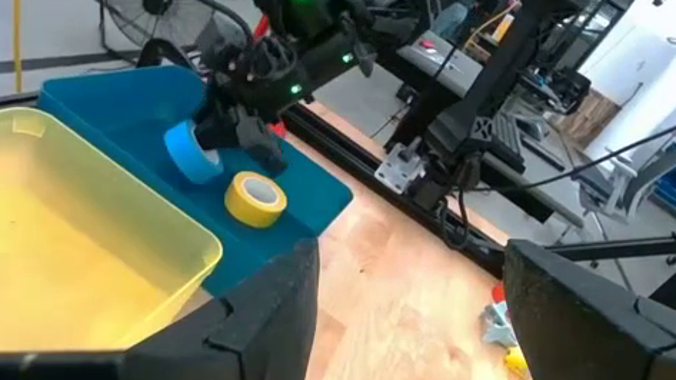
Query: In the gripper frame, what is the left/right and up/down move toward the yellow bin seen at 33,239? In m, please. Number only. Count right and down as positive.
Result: (-0.252, 0.104)
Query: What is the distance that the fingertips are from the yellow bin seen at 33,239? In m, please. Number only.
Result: 0.337
